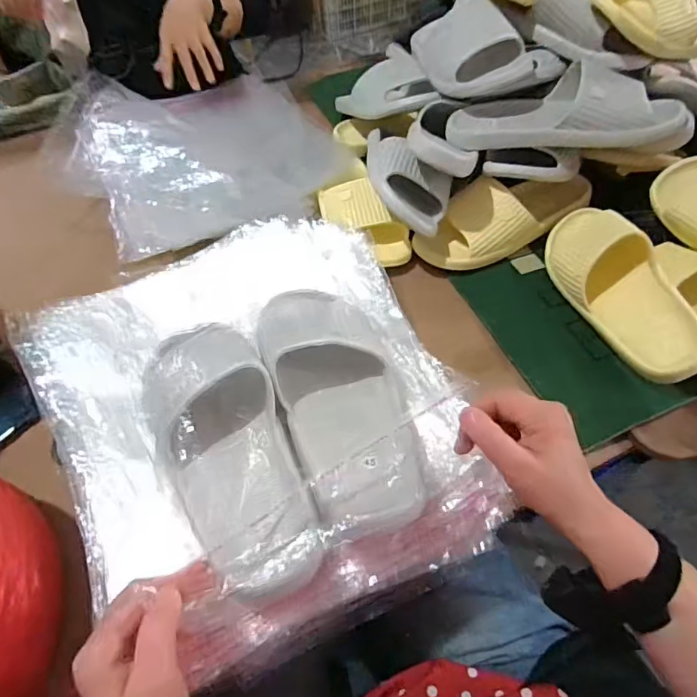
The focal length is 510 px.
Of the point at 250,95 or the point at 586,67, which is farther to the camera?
the point at 250,95

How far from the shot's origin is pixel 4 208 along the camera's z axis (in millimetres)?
1007

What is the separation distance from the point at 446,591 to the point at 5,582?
1.253 feet

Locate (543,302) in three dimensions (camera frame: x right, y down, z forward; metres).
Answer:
(0.248, -0.058, 0.636)

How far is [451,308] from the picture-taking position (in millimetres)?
663

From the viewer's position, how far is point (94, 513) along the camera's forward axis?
1.444ft

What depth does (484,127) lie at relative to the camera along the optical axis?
0.675 meters

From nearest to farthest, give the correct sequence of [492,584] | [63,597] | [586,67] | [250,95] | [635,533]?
[635,533], [63,597], [492,584], [586,67], [250,95]

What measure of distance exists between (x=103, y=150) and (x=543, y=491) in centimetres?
76.5

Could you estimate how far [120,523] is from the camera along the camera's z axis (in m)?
0.442

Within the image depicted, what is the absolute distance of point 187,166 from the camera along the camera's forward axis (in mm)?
753

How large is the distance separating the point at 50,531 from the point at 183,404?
203 millimetres

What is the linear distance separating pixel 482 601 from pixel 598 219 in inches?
18.37

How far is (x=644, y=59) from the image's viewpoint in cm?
64.9

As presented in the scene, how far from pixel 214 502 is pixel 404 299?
14.87 inches

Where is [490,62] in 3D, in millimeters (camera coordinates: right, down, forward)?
(188, -377, 674)

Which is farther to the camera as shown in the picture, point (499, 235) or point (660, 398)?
point (499, 235)

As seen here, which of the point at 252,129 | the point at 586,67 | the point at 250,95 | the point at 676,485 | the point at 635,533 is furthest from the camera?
the point at 676,485

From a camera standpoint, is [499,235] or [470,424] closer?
[470,424]

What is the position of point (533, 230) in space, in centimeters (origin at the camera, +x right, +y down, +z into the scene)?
(25.1, -16.0, 68.3)

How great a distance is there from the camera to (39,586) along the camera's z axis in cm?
43.0

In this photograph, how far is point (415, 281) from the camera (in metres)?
0.688

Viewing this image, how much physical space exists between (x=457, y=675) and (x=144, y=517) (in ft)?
1.035
